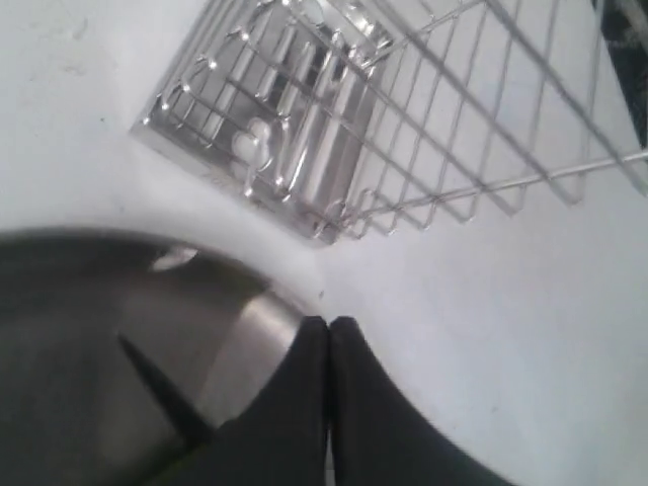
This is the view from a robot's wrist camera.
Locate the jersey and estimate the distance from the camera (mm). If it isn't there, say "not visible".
not visible
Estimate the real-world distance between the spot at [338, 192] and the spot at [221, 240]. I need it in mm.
89 mm.
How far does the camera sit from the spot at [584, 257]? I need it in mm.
441 mm.
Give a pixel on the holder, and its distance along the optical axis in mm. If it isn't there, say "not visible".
[354, 122], 301 mm
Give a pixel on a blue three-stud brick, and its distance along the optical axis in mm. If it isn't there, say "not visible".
not visible
